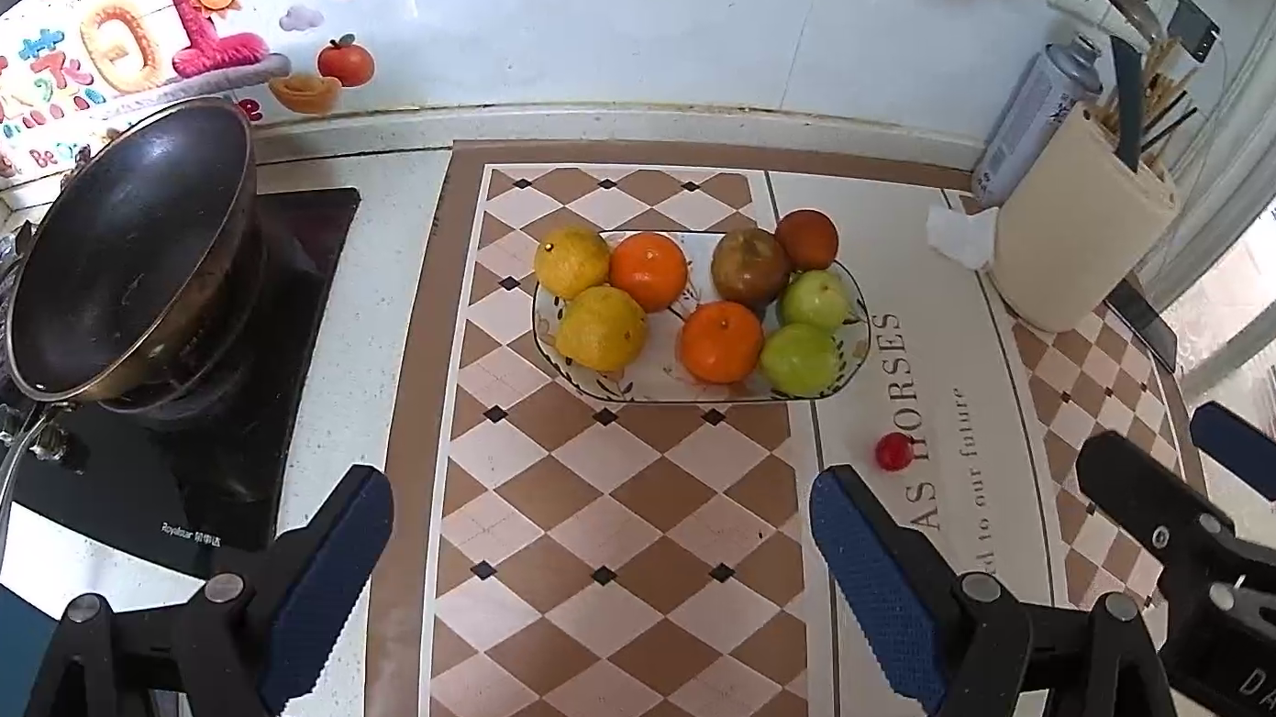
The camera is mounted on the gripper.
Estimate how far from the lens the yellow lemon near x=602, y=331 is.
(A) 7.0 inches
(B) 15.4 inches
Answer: B
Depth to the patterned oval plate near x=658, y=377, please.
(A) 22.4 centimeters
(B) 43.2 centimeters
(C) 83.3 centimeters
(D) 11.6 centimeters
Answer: B
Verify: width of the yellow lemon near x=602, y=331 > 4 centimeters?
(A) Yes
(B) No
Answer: A
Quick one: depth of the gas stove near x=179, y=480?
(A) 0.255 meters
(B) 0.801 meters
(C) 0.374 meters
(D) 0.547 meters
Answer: C
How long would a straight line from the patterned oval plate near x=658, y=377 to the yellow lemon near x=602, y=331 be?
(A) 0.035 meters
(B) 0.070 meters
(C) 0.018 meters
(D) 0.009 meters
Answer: B
